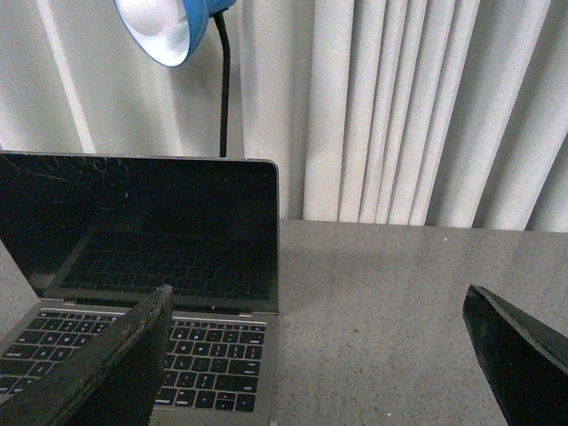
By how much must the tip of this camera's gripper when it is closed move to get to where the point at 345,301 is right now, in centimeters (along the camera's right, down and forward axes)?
(7.2, 8.7, 36.0)

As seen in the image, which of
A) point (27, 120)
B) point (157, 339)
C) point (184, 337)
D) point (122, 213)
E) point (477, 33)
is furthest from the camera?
point (27, 120)

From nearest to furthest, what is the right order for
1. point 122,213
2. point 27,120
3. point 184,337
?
point 122,213
point 184,337
point 27,120

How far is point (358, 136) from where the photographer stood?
534mm

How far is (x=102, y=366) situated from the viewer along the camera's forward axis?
67 millimetres

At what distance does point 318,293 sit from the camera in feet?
1.551

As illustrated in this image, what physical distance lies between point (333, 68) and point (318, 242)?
26.1cm

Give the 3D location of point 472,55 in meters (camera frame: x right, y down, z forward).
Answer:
(0.269, -0.232, 0.501)

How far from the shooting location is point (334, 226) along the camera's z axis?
2.013 ft

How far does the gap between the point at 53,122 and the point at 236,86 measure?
331mm

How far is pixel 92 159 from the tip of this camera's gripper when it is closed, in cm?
27.4

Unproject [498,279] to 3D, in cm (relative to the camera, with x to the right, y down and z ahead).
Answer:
(30.6, 8.9, 50.2)

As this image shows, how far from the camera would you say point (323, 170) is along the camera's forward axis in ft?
1.883

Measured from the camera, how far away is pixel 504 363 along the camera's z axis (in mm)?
84

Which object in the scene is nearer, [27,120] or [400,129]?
[400,129]

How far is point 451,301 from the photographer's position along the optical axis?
0.462 meters

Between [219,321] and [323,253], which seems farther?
[323,253]

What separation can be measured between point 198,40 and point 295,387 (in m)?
0.368

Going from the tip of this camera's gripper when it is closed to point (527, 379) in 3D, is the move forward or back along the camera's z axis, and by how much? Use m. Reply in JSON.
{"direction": "back", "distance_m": 0.023}

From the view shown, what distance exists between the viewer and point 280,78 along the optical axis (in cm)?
50.8

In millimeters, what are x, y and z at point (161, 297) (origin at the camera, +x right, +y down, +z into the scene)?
(-31, 20, 90)

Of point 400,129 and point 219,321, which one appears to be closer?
point 219,321

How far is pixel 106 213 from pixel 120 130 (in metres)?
0.299

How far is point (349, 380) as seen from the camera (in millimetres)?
362

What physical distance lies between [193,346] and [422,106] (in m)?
0.439

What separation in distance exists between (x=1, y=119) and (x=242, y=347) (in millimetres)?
522

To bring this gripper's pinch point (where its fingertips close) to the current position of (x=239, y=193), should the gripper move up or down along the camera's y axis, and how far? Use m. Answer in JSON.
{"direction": "up", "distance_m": 0.044}
